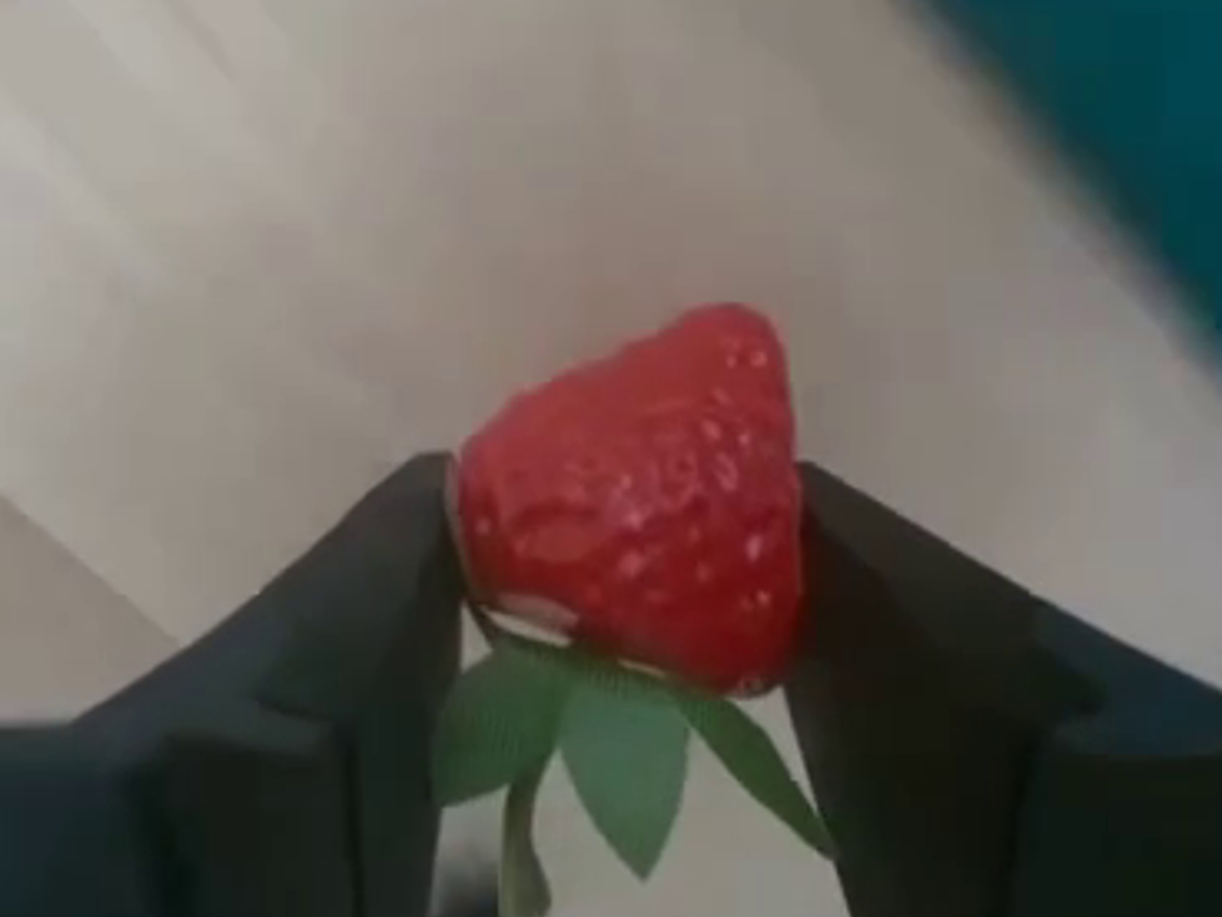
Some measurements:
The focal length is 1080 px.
**teleop here, will the red strawberry fit between the pads at 6 cm open? True or false?**
true

